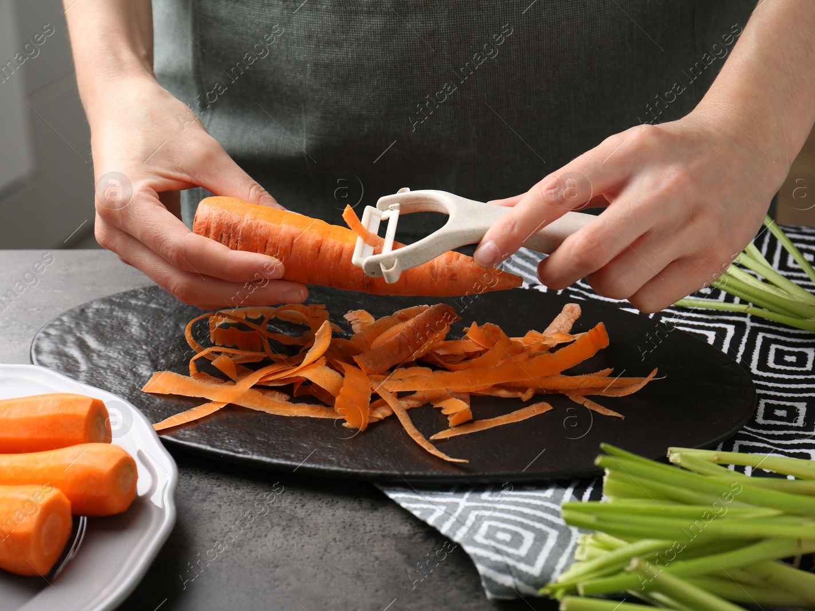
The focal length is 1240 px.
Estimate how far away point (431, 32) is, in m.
0.712
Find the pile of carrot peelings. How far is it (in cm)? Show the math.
Location: (381, 366)
Edges: (158, 373), (653, 373)
Size in pixels = 653 − 158 = 495 px
True size ≈ 24.8 cm
Depth = focal length × true size ÷ size in pixels = 1240 × 24.8 ÷ 495 = 62.1 cm
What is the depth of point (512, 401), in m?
0.608
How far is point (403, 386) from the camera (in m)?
0.606
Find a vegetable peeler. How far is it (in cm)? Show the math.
Location: (445, 236)
Edges: (357, 238), (594, 218)
Size in pixels = √((594 − 357)² + (238 − 218)²) = 238 px
True size ≈ 11.0 cm
Depth = focal length × true size ÷ size in pixels = 1240 × 11.0 ÷ 238 = 57.3 cm
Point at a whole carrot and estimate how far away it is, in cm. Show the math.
Location: (334, 252)
Edges: (196, 219), (518, 285)
Size in pixels = √((518 − 196)² + (285 − 219)²) = 329 px
True size ≈ 16.8 cm
Depth = focal length × true size ÷ size in pixels = 1240 × 16.8 ÷ 329 = 63.3 cm
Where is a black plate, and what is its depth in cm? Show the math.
Location: (384, 446)
Edges: (32, 358), (753, 408)
Size in pixels = √((753 − 32)² + (408 − 358)²) = 723 px
True size ≈ 35.2 cm
Depth = focal length × true size ÷ size in pixels = 1240 × 35.2 ÷ 723 = 60.4 cm
